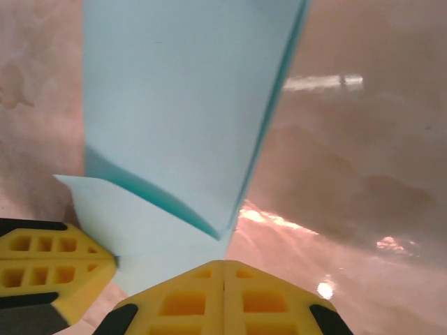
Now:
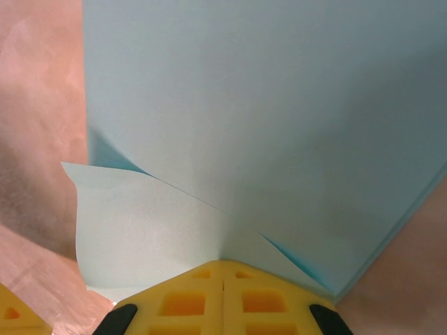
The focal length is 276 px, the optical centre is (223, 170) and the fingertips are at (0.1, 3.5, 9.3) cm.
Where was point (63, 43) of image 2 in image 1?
[77, 91]
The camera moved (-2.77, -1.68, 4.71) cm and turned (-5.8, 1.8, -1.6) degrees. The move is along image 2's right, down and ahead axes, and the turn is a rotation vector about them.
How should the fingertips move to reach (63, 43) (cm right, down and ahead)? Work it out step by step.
In image 1: (77, 91)
Lens distortion: small, but there's too little parallax to triangulate reliably
Estimated depth ≈ 8.6 cm
Right of the camera = (x − centre x) × depth / focal length = (63 − 223) × 8.6 / 276 = -5.0 cm
Down from the camera = (y − centre y) × depth / focal length = (43 − 170) × 8.6 / 276 = -4.0 cm
From the fingertips = (right, down, depth) − fingertips = (-5.0, -4.0, 8.6) − (0.1, 3.5, 9.3) = (-5.1, -7.5, -0.7) cm
Between the fingers? no
